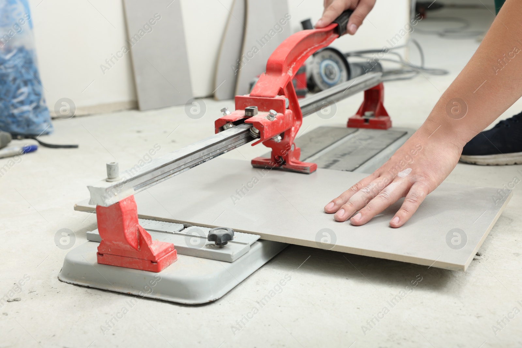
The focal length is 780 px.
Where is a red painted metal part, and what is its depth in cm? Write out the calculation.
Pixel: (276, 99)
Edges: (262, 167), (301, 30)
Size in pixels = √((301 - 262)² + (167 - 30)²) = 142 px
Real size ≈ 24.9 cm
Distance from the camera = focal length × real size / size in pixels = 780 × 24.9 / 142 = 136.8 cm
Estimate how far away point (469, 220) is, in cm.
113.1
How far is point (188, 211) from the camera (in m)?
1.197
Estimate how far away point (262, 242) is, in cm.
110.5
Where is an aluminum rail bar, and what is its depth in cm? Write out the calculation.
Pixel: (210, 147)
Edges: (89, 202), (379, 74)
Size in pixels = √((379 - 89)² + (202 - 74)²) = 317 px
Real size ≈ 44.7 cm
Distance from the camera = focal length × real size / size in pixels = 780 × 44.7 / 317 = 110.0 cm
